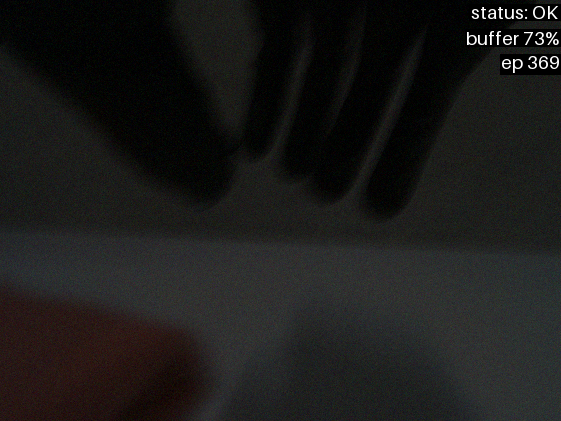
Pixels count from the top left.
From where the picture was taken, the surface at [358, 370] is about 0.19 metres away.
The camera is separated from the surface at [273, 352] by 0.20 metres.
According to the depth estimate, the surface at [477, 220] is 0.48 metres from the camera.
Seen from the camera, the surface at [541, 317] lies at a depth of 0.25 metres.
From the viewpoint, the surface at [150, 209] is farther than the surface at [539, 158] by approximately 0.09 metres.
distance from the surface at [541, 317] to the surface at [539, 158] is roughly 0.29 metres
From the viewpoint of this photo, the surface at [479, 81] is 0.45 metres away.
